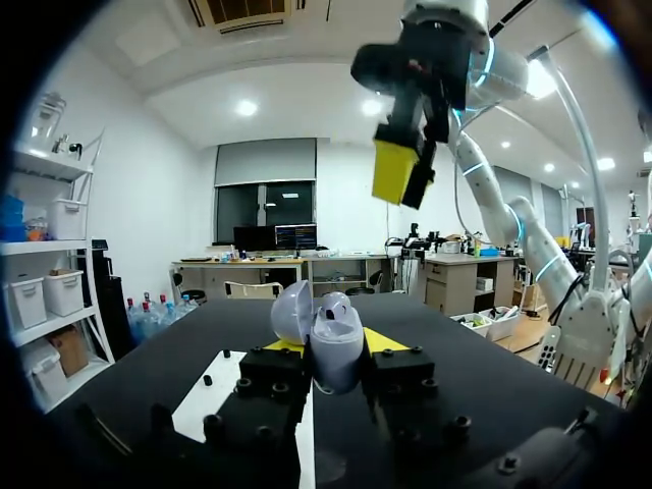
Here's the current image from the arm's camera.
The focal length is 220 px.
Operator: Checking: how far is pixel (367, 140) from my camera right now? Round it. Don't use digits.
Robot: two hundred ninety-five centimetres
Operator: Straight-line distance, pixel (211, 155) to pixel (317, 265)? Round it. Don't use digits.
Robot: two hundred forty-two centimetres
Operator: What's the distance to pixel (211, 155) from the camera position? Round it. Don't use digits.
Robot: two hundred seventy-five centimetres
